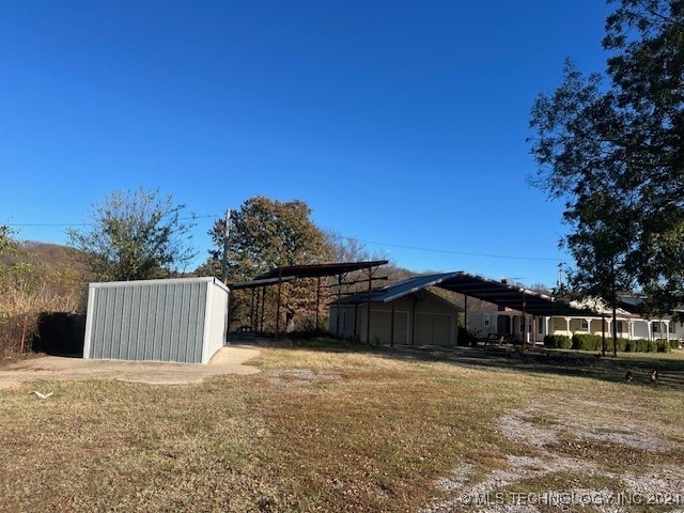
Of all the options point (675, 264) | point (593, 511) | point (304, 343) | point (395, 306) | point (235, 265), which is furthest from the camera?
point (235, 265)

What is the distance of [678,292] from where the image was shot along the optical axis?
16.2 m

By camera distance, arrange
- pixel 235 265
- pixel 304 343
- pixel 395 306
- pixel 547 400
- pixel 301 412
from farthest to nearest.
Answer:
pixel 235 265, pixel 395 306, pixel 304 343, pixel 547 400, pixel 301 412

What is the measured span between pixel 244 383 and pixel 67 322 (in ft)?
32.3

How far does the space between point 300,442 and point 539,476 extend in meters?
2.61

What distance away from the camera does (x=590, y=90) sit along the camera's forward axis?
17453 mm

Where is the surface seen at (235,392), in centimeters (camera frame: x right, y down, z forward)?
(-193, 248, 977)

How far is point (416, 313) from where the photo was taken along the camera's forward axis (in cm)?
3042

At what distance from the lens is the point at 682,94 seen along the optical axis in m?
14.8

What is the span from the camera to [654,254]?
14656mm

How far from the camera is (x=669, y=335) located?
1882 inches

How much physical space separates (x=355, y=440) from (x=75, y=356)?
12.6 meters

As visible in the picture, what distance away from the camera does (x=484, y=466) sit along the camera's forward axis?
5648 millimetres

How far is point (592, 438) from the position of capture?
285 inches

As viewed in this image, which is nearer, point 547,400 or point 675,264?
point 547,400

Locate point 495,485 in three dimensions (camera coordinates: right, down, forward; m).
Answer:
(1.44, 2.15, 5.04)

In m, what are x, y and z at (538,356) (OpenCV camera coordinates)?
(8.70, 4.43, 23.81)

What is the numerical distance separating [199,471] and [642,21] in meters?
17.5

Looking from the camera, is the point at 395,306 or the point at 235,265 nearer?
the point at 395,306

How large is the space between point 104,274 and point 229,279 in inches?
581

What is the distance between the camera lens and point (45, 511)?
4121mm

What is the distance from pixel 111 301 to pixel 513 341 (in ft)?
82.5

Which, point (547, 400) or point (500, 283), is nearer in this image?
point (547, 400)
